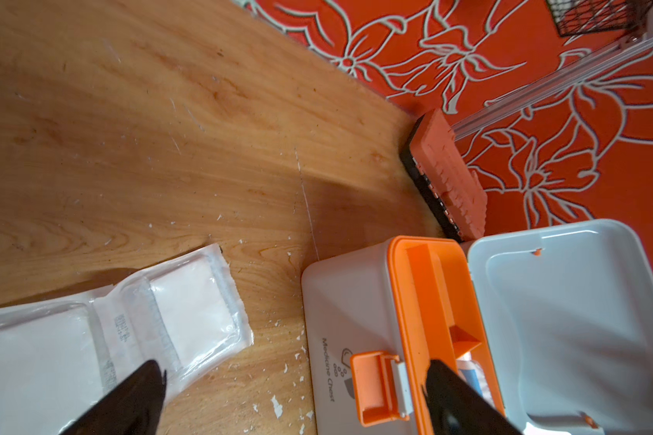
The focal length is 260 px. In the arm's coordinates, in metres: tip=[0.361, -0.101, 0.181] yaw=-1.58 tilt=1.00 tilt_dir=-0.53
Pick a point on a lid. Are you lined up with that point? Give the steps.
Lid: pixel (569, 296)
Where the gripper would land, going straight down: (177, 348)
Error right in the picture ≈ 0.377 m
Error up in the picture ≈ 0.043 m
Picture right, in the arm's axes = (cos(yaw), sin(yaw)) = (cos(-1.58), sin(-1.58)) = (-0.009, -1.000)
Picture up, in the arm's axes = (-sin(yaw), cos(yaw)) = (1.000, -0.009)
Move = error right * picture right + error up * picture up = 0.377 * (-0.009, -1.000) + 0.043 * (1.000, -0.009) = (0.040, -0.377) m
Goal = tip + move = (0.361, -0.101) + (0.040, -0.377) = (0.401, -0.478) m
Length of the move = sqrt(0.040^2 + (-0.377)^2) = 0.379 m
Lined up (within 0.02 m)? 0.379 >= 0.02, so no
